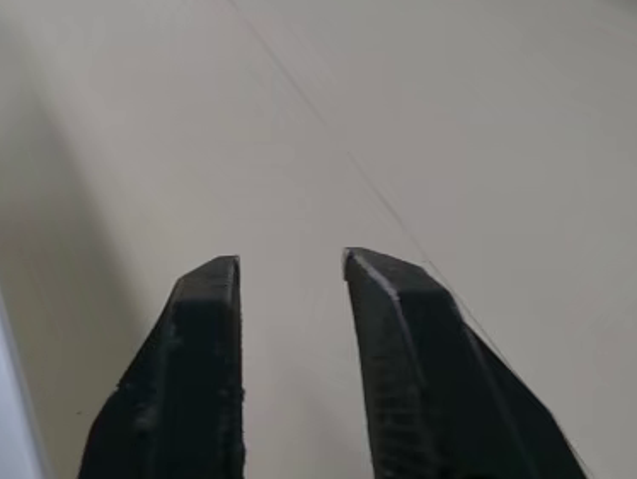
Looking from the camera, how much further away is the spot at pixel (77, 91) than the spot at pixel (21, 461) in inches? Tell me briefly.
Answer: 6.2 inches more distance.
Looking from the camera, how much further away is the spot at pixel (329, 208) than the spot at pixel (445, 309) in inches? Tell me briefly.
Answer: 6.2 inches more distance.
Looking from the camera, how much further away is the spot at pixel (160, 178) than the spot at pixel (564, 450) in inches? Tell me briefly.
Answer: 6.3 inches more distance.
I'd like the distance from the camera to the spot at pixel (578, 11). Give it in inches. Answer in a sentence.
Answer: It's 12.5 inches away.
